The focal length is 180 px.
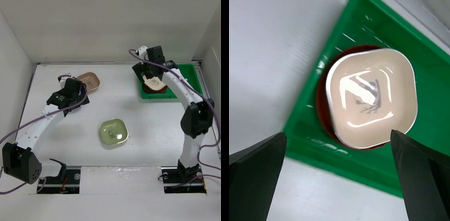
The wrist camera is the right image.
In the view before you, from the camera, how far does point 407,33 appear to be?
0.260 meters

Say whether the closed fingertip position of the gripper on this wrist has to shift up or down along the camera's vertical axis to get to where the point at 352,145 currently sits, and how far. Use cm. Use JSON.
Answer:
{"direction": "down", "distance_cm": 3.2}

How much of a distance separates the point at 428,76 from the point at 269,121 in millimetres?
293

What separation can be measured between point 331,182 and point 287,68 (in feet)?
0.682

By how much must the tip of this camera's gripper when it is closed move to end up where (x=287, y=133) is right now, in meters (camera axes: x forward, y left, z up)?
(0.086, 0.066, -0.010)

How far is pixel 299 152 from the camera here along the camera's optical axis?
0.255 metres

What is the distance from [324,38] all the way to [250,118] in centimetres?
16.5

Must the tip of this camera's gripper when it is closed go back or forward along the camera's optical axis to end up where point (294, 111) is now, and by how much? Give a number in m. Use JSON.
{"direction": "forward", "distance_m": 0.082}

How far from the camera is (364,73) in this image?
281 millimetres

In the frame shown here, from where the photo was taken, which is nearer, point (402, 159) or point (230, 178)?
point (230, 178)

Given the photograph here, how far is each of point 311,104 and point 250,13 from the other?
0.151 metres

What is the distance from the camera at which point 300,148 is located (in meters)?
0.269

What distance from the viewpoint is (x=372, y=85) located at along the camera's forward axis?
0.289m

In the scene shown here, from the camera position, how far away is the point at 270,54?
26.5 cm

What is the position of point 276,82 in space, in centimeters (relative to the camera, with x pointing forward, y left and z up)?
(27.3, 9.3, 4.1)

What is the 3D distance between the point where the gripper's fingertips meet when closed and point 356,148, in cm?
13.3

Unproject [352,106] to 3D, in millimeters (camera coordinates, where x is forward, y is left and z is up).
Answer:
(286, -21, 6)

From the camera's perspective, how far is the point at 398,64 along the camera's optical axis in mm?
281

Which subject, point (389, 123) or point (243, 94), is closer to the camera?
point (243, 94)

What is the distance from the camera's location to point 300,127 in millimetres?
289

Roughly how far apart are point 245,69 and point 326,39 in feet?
0.408

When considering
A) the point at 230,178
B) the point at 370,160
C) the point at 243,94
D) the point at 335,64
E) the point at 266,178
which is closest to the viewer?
the point at 230,178

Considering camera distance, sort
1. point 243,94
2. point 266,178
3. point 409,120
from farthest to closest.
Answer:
point 409,120
point 243,94
point 266,178

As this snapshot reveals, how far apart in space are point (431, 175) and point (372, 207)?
0.326 meters

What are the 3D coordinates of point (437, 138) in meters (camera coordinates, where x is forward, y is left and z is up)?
(0.369, -0.204, -0.059)

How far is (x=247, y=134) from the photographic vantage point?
275 millimetres

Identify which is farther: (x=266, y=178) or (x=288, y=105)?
(x=288, y=105)
